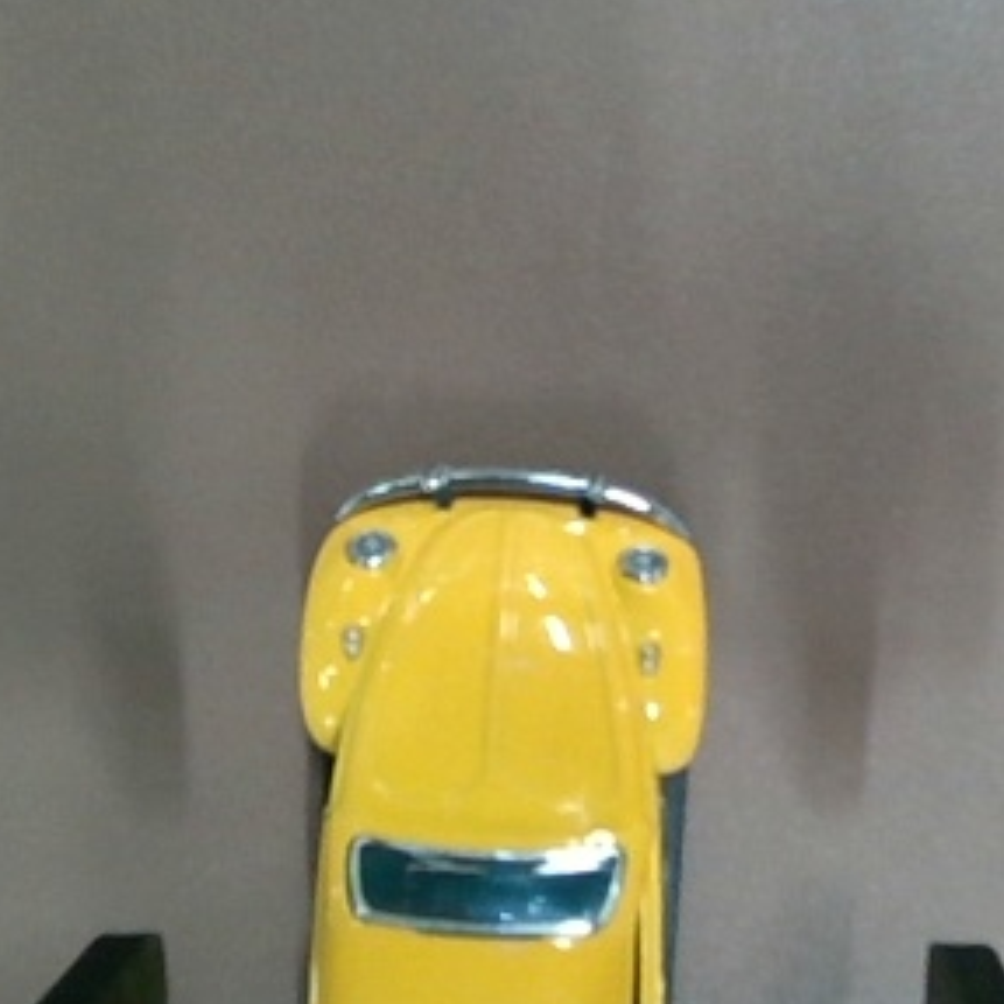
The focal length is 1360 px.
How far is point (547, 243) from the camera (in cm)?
16.3
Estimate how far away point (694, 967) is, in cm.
17.8
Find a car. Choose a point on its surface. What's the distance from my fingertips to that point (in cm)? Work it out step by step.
Where the fingertips would meet: at (559, 977), depth ≈ 16.4 cm
Car: at (491, 879), depth ≈ 13.8 cm
Forward = object depth − fingertip depth = 13.8 − 16.4 = -2.6 cm
Right of the fingertips ≈ -0.5 cm
Down from the fingertips ≈ -1.9 cm
Total distance = √(forward² + right² + down²) = √((-2.6)² + (-0.5)² + (-1.9)²) = 3.3 cm
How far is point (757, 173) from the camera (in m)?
0.162
